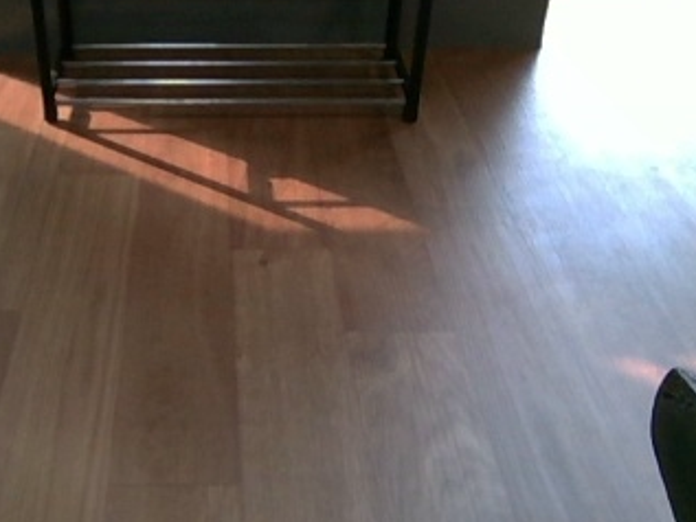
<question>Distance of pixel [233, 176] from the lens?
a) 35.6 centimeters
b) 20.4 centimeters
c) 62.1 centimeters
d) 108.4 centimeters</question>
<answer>d</answer>
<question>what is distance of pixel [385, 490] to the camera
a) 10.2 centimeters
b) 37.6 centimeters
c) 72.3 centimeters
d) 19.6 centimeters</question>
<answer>c</answer>
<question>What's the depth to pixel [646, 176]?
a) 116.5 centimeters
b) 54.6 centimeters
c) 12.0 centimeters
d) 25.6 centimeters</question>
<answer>a</answer>
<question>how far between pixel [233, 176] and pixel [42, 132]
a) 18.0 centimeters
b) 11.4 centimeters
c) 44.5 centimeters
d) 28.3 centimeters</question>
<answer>d</answer>
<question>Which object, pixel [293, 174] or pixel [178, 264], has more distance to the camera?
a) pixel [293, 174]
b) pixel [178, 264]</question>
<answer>a</answer>
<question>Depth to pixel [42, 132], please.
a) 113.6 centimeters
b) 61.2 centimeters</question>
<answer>a</answer>
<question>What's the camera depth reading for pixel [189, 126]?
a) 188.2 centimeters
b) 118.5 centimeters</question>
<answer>b</answer>
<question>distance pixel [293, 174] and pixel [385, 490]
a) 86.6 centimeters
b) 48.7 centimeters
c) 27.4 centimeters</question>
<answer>b</answer>
